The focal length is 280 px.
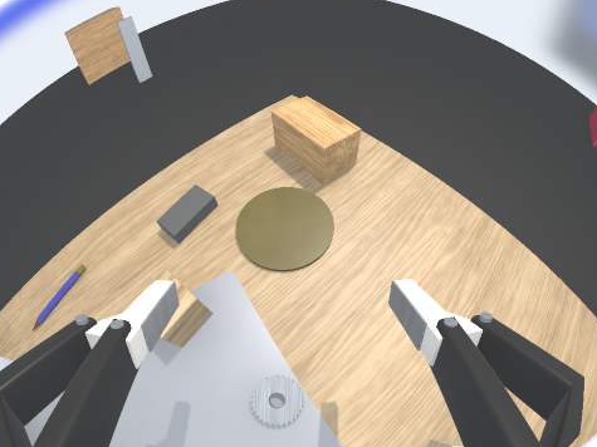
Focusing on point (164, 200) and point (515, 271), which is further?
point (164, 200)

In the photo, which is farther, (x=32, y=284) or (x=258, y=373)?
(x=32, y=284)

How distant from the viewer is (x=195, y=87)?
5.474ft

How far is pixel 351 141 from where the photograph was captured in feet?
0.875

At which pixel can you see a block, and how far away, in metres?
(185,315), 0.180 metres

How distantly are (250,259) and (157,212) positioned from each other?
0.124 meters

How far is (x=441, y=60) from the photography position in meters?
1.906

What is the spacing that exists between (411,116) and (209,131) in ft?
3.592

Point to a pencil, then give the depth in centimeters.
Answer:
[59,295], 21.3 centimeters

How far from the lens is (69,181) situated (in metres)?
1.232

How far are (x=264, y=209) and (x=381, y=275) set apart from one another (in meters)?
0.125

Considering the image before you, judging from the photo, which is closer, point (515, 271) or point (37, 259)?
point (515, 271)

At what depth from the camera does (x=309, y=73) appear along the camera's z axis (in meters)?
1.683

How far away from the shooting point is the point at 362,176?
294mm

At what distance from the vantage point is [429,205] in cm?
27.0

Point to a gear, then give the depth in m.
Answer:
[272, 411], 0.163 m

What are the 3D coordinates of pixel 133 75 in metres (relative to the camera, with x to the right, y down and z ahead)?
(-1.462, -1.333, 1.967)

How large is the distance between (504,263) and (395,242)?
0.123 metres

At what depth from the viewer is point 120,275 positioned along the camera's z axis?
0.770ft

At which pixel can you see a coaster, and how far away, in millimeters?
(284, 229), 255 millimeters

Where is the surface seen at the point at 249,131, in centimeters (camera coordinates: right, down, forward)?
(-6.3, -12.0, 34.6)
